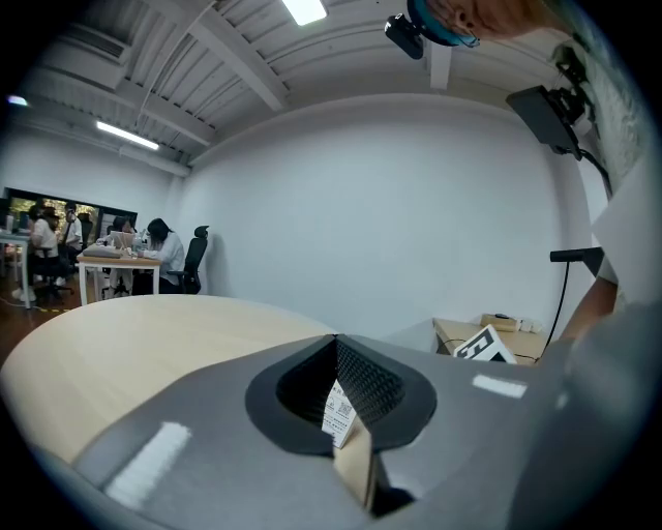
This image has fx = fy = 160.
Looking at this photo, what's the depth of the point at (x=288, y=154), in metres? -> about 1.34 m
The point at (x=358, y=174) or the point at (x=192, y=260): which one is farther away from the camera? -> the point at (x=192, y=260)
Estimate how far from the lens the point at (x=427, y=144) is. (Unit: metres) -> about 0.92 m
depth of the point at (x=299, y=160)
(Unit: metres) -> about 1.29 m
